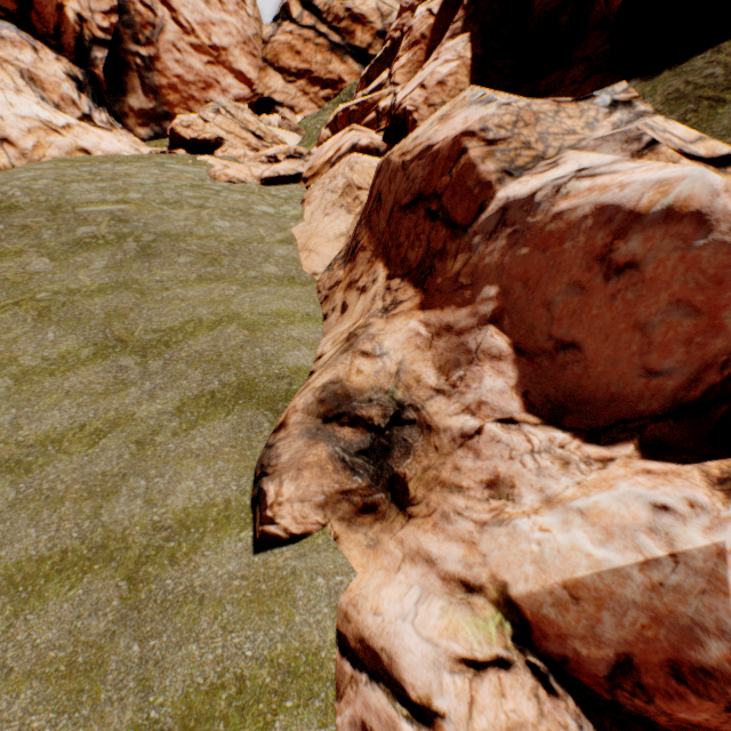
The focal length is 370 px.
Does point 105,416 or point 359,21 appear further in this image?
point 359,21

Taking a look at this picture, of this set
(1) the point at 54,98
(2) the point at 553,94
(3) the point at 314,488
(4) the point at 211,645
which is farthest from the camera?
(1) the point at 54,98

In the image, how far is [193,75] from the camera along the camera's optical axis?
1400 inches

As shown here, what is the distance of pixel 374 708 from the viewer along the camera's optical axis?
491 cm

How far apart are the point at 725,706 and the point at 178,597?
7.36 meters

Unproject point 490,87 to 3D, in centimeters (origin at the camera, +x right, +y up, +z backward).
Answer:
(680, 1511, -1986)

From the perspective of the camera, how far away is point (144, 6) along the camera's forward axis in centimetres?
3225

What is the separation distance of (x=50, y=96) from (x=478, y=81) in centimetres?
2979

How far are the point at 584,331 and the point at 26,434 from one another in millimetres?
12328

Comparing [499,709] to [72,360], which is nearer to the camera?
[499,709]

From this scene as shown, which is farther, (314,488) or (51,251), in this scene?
(51,251)

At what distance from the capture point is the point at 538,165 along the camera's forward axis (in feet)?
23.6

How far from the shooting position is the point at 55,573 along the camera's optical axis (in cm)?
686

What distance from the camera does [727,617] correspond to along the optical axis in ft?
11.9

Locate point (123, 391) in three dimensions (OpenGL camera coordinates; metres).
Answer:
(-6.52, -0.69, -9.86)

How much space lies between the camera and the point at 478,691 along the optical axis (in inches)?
178

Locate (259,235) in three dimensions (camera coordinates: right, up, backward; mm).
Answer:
(-4711, 5780, -16297)

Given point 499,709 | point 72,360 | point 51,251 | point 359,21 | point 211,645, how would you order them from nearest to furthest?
point 499,709, point 211,645, point 72,360, point 51,251, point 359,21

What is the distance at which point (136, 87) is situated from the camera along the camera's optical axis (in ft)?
108

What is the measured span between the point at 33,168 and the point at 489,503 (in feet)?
89.5

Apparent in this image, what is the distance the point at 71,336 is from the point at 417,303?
10662 millimetres

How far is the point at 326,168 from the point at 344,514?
68.8 ft

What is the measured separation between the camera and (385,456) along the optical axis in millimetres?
7438
